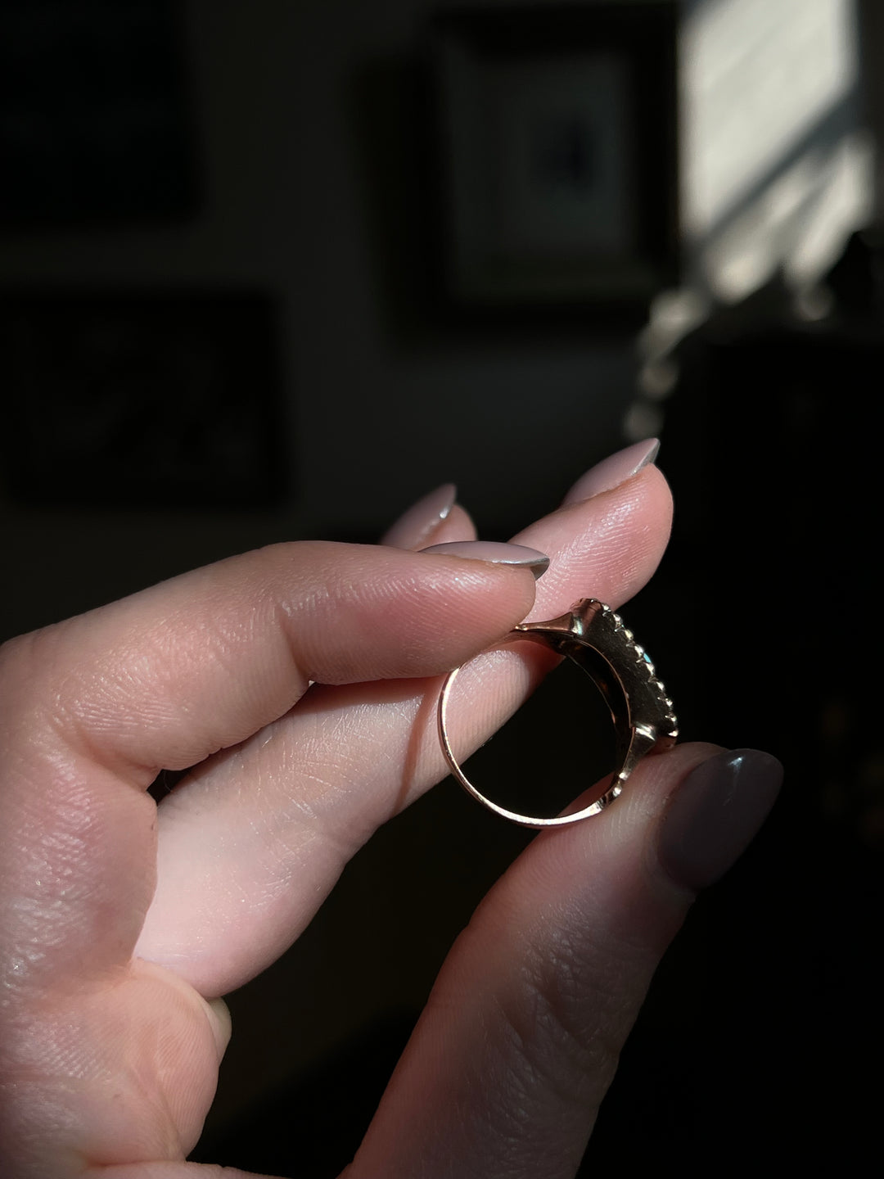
<question>Please compute the straight-line distance between pixel (124, 618) and the gold ring at (612, 680). Roughly is fine. Answer in a sentence.</question>
<answer>From pixel (124, 618) to the gold ring at (612, 680) it is 46 mm.</answer>
<question>Camera-to-gold ring at (612, 680) range? Roughly is fine. Answer in a sentence.</question>
<answer>The image puts the gold ring at (612, 680) at a depth of 150 mm.</answer>
<question>Estimate how far from the lens pixel (645, 865) is. Roughly is fine. Answer in a sentence.</question>
<answer>Pixel (645, 865) lies at roughly 138 mm from the camera.</answer>
<question>How far apart, point to point, are pixel (353, 765) and pixel (645, 865)? Roughly is fine. Answer in a sentence.</question>
<answer>Measured in 3D, the distance from pixel (353, 765) to pixel (645, 865) is 33 mm.</answer>
<question>At what distance from the camera does pixel (213, 680) appear? Roughly is fine. Answer in a sentence.</question>
<answer>Judging by eye, pixel (213, 680) is 143 mm from the camera.</answer>
